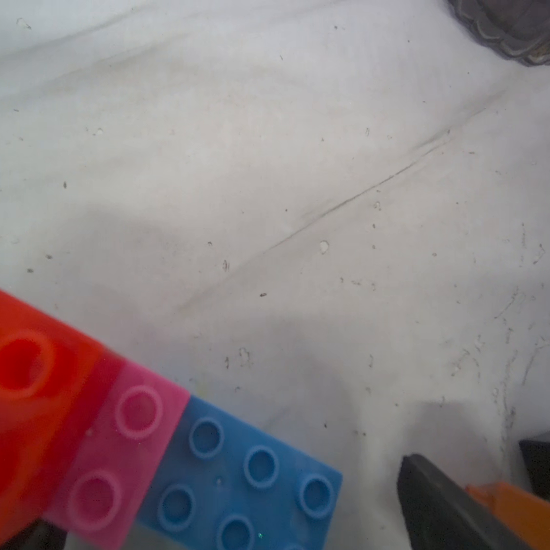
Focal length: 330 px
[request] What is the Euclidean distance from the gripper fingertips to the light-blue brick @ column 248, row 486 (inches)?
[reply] 0.5
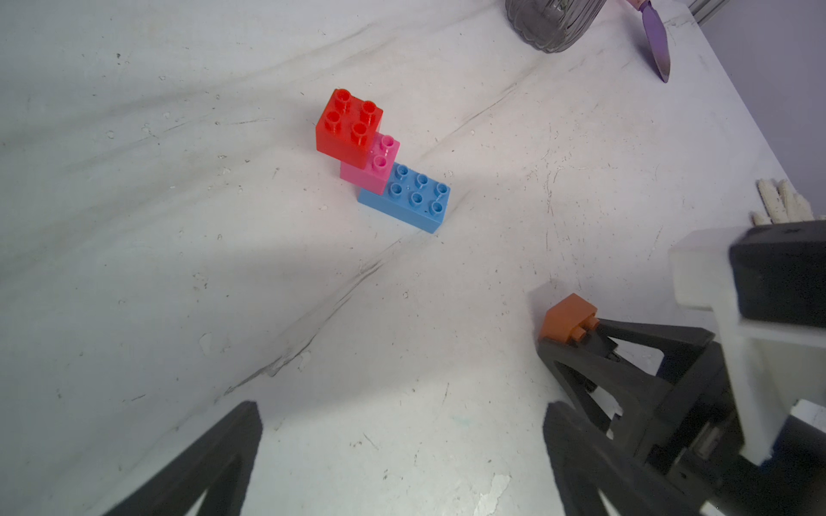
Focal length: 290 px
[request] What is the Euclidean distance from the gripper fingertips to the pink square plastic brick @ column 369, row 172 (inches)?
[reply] 5.4
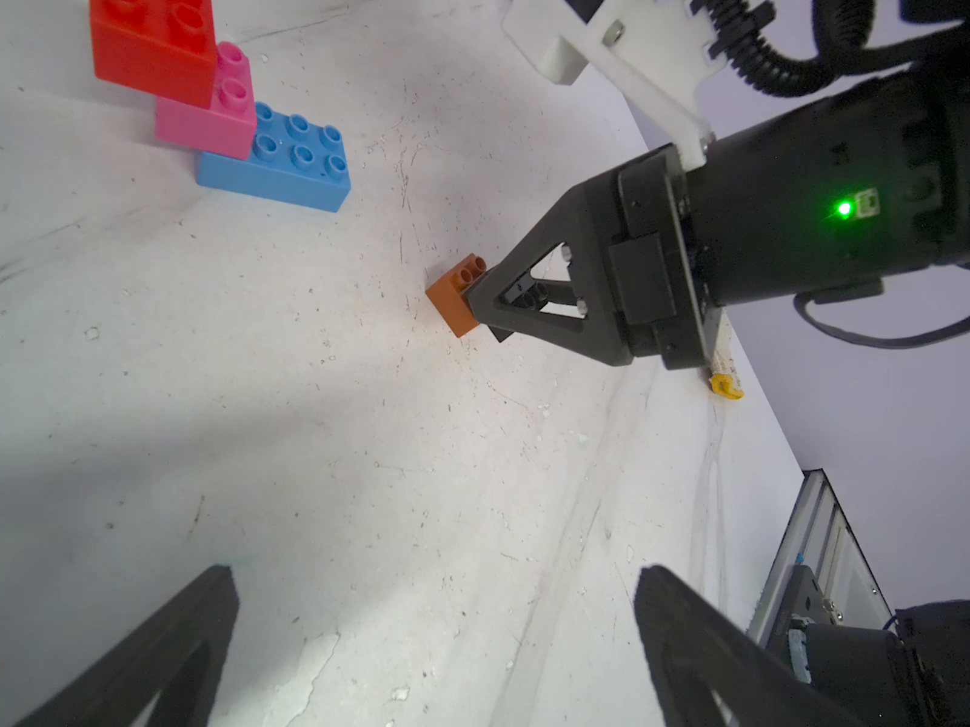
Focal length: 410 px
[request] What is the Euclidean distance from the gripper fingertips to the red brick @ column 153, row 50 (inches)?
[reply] 6.5
